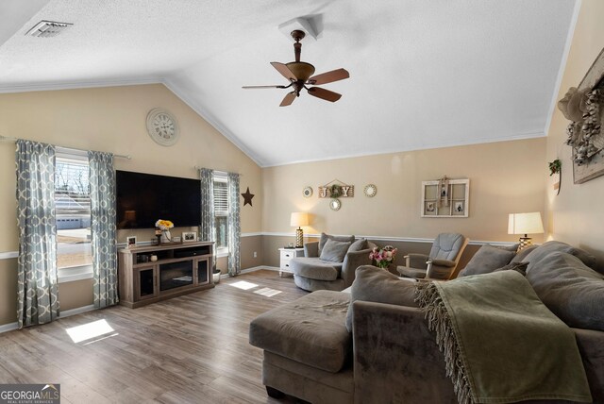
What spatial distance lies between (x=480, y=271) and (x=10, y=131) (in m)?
5.39

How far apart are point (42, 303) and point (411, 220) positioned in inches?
217

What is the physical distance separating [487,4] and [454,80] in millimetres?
1084

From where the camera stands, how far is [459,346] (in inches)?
50.2

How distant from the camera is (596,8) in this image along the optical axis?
2037 millimetres

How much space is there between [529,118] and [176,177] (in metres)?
5.63

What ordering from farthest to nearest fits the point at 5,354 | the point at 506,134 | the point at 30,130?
the point at 506,134 > the point at 30,130 > the point at 5,354

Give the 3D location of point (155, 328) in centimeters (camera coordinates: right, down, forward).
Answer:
(-173, 149, 335)

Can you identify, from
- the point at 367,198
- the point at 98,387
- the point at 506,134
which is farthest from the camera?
the point at 367,198

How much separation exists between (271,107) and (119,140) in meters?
2.46

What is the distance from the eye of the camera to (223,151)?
240 inches

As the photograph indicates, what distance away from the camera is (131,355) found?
272cm

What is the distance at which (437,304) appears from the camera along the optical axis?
4.56 feet

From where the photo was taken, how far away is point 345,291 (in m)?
3.12

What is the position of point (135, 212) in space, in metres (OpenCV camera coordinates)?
(-2.60, 0.17, 4.44)

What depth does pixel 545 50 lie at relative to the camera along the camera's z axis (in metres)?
3.09

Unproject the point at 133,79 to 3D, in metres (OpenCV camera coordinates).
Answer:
(-2.61, -1.90, 4.42)

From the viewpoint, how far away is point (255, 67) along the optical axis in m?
4.16

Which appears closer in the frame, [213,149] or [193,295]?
[193,295]

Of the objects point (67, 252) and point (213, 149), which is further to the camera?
point (213, 149)

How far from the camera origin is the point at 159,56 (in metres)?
3.69

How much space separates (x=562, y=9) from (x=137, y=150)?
553 centimetres
